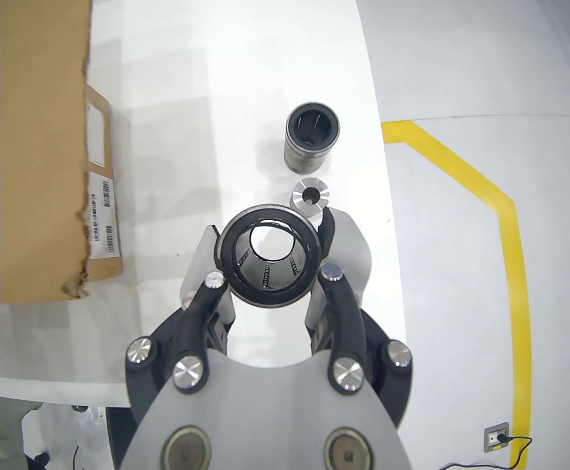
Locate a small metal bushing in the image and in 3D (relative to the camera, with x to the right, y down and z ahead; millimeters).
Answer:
(311,196), at (36, -31, 221)

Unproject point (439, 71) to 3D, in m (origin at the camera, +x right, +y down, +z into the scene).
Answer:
(0.738, -0.701, 0.880)

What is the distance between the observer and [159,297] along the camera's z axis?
26.3 centimetres

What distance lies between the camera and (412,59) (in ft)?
2.92

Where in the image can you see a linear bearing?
[267,274]

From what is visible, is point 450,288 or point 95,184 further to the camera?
point 450,288

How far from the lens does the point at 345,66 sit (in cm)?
26.9

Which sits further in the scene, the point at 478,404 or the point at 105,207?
the point at 478,404

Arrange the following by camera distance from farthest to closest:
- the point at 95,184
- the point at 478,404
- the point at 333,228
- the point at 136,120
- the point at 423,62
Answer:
1. the point at 423,62
2. the point at 478,404
3. the point at 136,120
4. the point at 95,184
5. the point at 333,228

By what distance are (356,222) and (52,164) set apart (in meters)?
0.26

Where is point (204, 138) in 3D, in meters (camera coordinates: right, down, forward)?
(-0.093, -0.114, 0.272)

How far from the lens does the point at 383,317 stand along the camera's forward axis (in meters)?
0.25

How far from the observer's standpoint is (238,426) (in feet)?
0.16

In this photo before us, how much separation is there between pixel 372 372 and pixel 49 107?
0.18m

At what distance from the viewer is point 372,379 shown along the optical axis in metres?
0.07

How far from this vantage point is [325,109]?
197mm

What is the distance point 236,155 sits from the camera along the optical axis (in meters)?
0.27

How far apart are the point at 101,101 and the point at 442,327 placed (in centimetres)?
117.8

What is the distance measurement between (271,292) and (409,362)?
5.9cm
